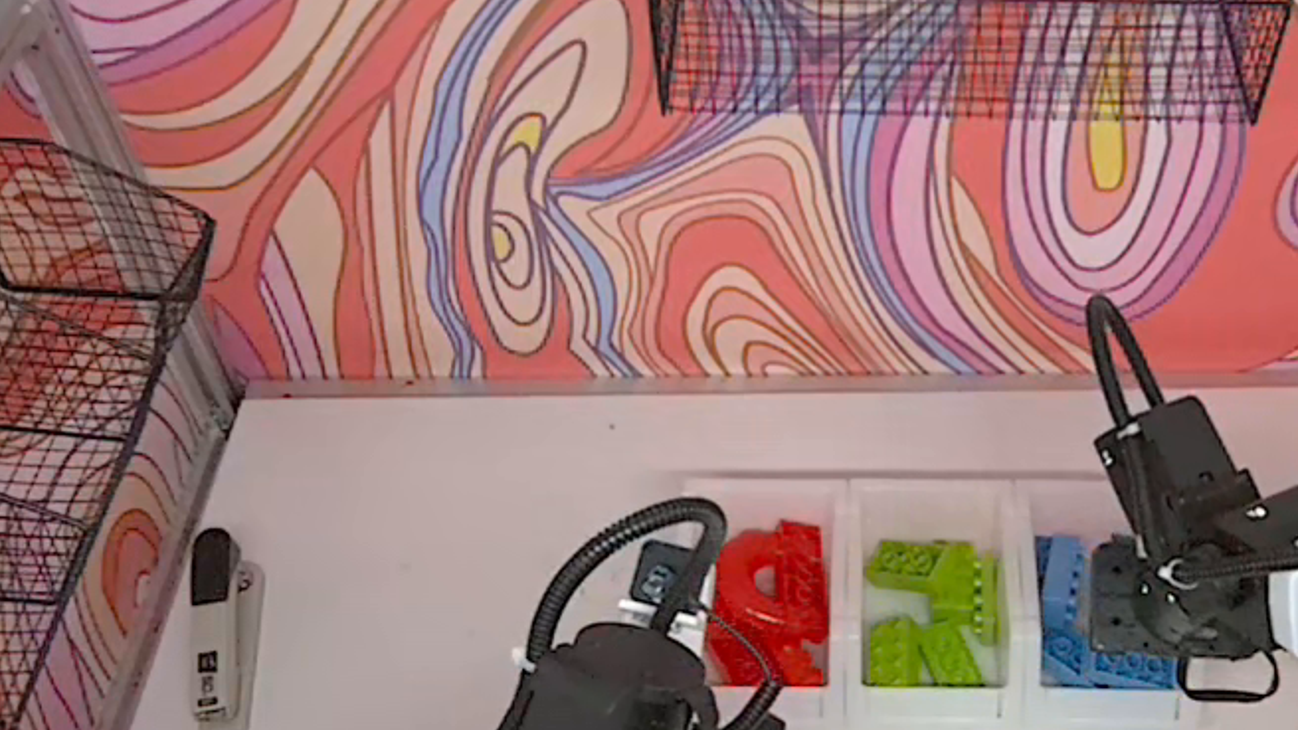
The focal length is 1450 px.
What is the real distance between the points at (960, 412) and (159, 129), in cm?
66.7
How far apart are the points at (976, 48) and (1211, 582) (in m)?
0.520
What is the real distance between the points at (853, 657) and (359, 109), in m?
0.553
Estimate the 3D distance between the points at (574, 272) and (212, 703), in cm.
44.1
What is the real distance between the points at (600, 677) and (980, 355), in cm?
75.8
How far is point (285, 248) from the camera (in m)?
1.176
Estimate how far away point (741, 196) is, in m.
1.150
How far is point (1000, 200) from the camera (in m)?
1.158
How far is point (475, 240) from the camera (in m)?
1.175
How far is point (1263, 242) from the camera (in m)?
1.189
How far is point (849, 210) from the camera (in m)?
1.160
